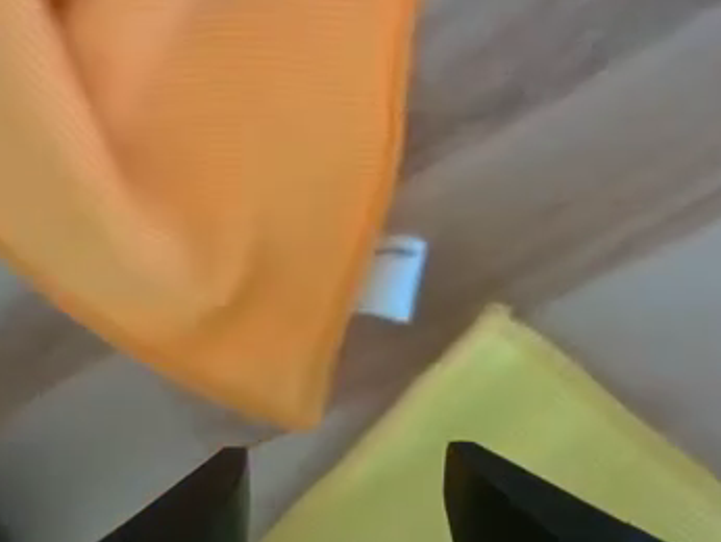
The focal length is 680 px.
1. Rotate the picture 90 degrees clockwise: which edge, bottom or top, is the orange towel at column 146, row 119 now closer to?
top
2. Would you be wrong to say the orange towel at column 146, row 119 is in neither the centre nor the right of the picture?
no
